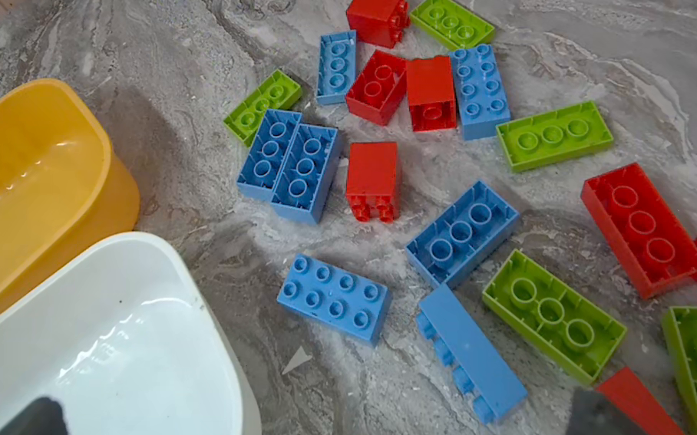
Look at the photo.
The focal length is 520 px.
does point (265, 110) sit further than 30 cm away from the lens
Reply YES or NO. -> YES
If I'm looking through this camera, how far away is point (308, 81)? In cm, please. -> Approx. 42.7 cm
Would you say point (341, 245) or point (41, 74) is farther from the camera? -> Point (41, 74)
